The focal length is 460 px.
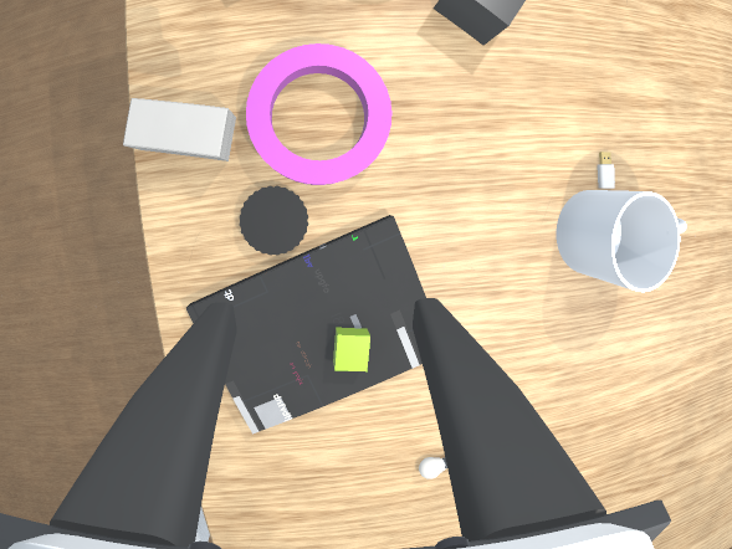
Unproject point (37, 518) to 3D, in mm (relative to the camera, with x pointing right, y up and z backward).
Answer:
(-978, -758, -1006)

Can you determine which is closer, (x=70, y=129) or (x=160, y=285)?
(x=160, y=285)

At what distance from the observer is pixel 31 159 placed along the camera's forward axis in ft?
2.797

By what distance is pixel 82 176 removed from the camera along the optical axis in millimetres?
882

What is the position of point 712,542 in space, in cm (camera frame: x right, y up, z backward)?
(62.8, -46.4, -55.7)

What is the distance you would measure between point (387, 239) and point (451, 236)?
0.207 feet

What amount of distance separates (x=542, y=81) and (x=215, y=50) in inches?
11.47

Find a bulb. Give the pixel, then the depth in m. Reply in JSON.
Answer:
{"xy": [431, 467], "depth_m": 0.409}

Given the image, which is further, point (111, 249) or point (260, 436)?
point (111, 249)

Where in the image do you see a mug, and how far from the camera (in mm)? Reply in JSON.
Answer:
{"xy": [635, 237], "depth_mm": 390}

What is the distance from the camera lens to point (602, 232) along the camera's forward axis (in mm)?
334

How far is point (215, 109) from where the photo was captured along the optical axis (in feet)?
1.005

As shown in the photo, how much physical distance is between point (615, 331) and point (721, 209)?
0.693 feet

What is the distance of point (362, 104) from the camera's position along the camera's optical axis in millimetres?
362

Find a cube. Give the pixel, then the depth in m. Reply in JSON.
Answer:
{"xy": [485, 3], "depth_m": 0.308}

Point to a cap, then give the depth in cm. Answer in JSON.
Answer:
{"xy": [274, 220], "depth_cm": 35.6}

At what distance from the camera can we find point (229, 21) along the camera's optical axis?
0.335m

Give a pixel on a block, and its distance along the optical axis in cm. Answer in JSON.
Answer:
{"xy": [351, 349], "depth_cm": 35.6}

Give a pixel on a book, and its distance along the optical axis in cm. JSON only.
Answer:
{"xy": [308, 317], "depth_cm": 36.9}

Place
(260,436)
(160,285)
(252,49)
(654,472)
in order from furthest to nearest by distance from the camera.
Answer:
(654,472)
(260,436)
(160,285)
(252,49)

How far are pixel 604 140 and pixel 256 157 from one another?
0.328 metres

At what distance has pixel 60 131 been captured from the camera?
2.801ft

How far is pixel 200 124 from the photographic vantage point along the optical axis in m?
0.307
